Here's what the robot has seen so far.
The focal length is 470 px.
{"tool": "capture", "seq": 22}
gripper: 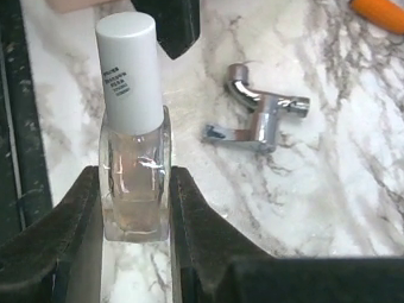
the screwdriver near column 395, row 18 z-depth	478 mm
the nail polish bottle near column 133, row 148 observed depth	130 mm
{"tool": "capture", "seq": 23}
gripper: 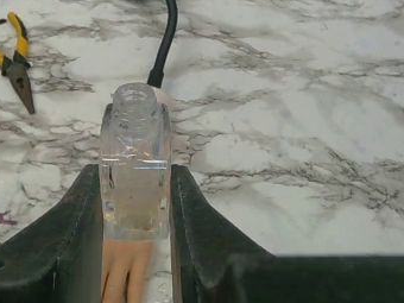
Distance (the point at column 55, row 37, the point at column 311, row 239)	378 mm
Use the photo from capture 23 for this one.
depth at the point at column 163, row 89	522 mm
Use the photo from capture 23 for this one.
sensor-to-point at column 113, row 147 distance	129 mm
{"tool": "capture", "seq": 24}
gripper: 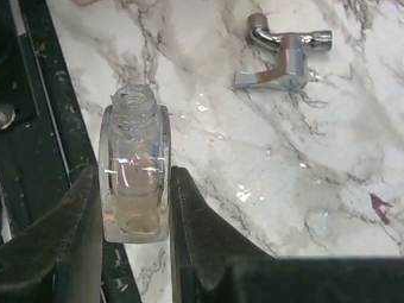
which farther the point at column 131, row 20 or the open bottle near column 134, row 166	the point at column 131, row 20
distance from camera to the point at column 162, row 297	382 mm
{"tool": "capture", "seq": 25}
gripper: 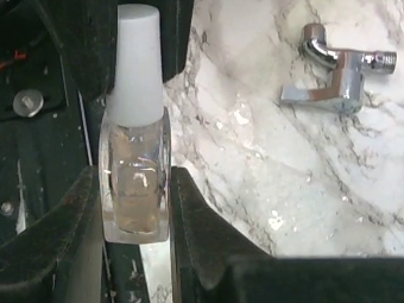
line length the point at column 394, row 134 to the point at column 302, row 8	148 mm
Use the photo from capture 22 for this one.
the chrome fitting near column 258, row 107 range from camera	435 mm
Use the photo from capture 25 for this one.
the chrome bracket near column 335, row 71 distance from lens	404 mm
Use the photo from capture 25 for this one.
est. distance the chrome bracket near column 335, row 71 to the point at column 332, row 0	96 mm
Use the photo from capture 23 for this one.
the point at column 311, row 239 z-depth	437 mm
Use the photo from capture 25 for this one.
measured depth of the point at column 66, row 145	419 mm
